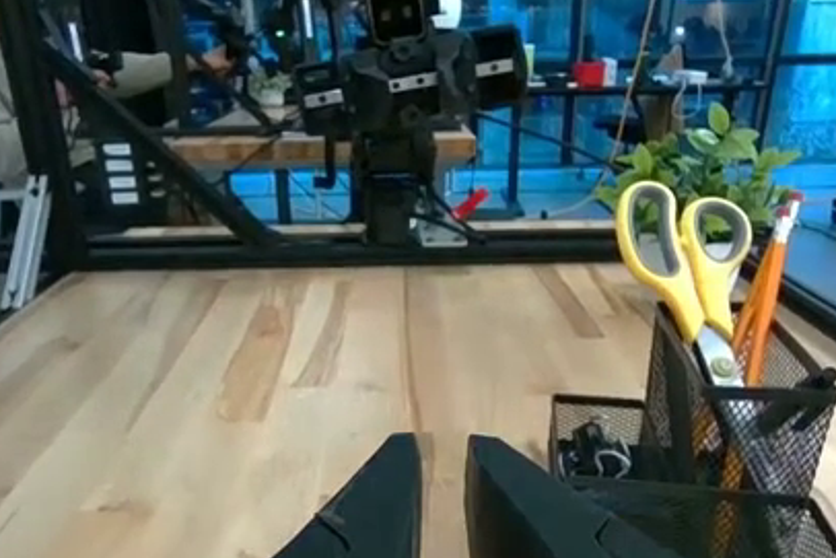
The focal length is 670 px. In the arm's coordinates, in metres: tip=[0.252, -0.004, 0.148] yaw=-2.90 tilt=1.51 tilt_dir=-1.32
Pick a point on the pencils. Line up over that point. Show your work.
Pencils: at (769, 281)
Going straight down, the gripper lands: below the image
Error right in the image ≈ 0.173 m
Error up in the image ≈ 0.224 m
Image right, in the arm's axes = (cos(yaw), sin(yaw)) = (cos(-2.90), sin(-2.90)) = (-0.971, -0.239)
Image up, in the arm's axes = (-sin(yaw), cos(yaw)) = (0.239, -0.971)
Move = error right * image right + error up * image up = 0.173 * (-0.971, -0.239) + 0.224 * (0.239, -0.971) = (-0.114, -0.259) m
New position = tip + move = (0.252, -0.004) + (-0.114, -0.259) = (0.138, -0.263) m
Distance to move = sqrt((-0.114)^2 + (-0.259)^2) = 0.283 m
Already lined up (within 0.02 m)? 0.283 >= 0.02, so no
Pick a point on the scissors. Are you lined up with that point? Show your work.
Scissors: at (680, 235)
Going straight down, the gripper lands: below the image
Error right in the image ≈ 0.139 m
Error up in the image ≈ 0.256 m
Image right, in the arm's axes = (cos(yaw), sin(yaw)) = (cos(-2.90), sin(-2.90)) = (-0.971, -0.239)
Image up, in the arm's axes = (-sin(yaw), cos(yaw)) = (0.239, -0.971)
Move = error right * image right + error up * image up = 0.139 * (-0.971, -0.239) + 0.256 * (0.239, -0.971) = (-0.074, -0.282) m
New position = tip + move = (0.252, -0.004) + (-0.074, -0.282) = (0.178, -0.286) m
Distance to move = sqrt((-0.074)^2 + (-0.282)^2) = 0.292 m
Lined up (within 0.02 m)? 0.292 >= 0.02, so no
